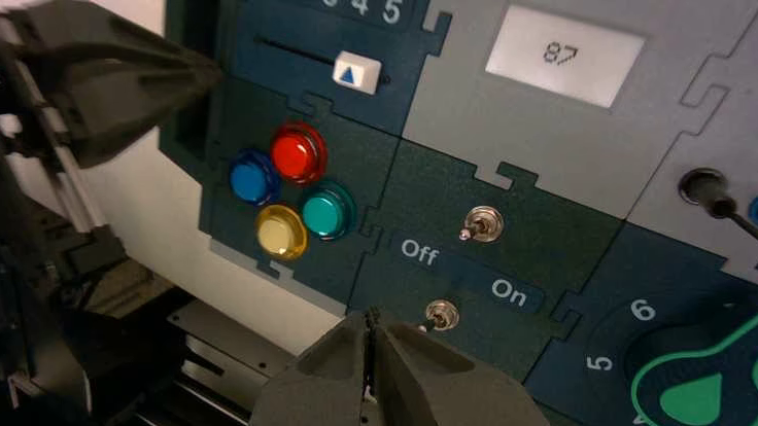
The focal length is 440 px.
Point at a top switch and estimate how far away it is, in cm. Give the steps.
Pixel: (482, 225)
Endpoints: (463, 224), (503, 224)
Span in the image = 503 - 463 = 40 px
True span ≈ 1.7 cm
Depth = focal length × true span / span in the image = 440 × 1.7 / 40 = 18.7 cm
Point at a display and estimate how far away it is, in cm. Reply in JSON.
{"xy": [563, 54], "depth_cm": 16.8}
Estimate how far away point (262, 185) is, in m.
0.240
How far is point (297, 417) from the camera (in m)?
0.073
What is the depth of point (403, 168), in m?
0.211
